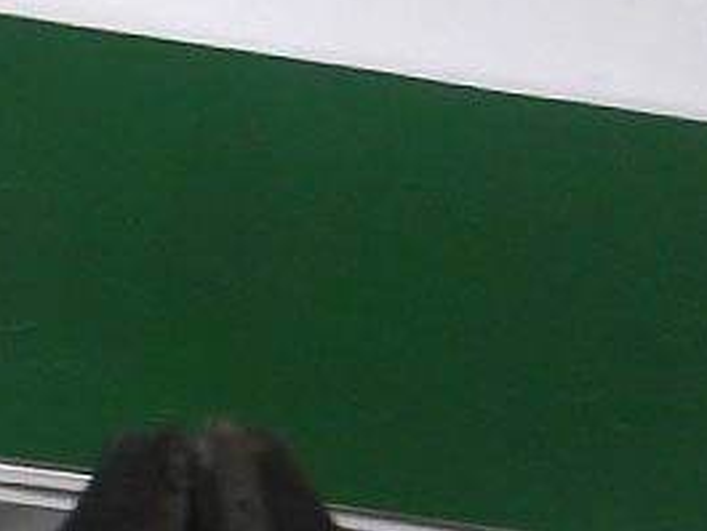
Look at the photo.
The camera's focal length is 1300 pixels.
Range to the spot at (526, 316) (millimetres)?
About 373 millimeters.
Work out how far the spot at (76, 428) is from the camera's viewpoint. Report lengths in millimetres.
About 318 millimeters.
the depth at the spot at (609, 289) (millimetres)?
About 385 millimeters.
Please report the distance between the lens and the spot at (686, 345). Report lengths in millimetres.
About 381 millimeters.
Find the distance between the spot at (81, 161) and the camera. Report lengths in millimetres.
About 364 millimeters.
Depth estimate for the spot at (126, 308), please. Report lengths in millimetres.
About 341 millimeters.
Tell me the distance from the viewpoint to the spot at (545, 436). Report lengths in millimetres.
About 353 millimeters.
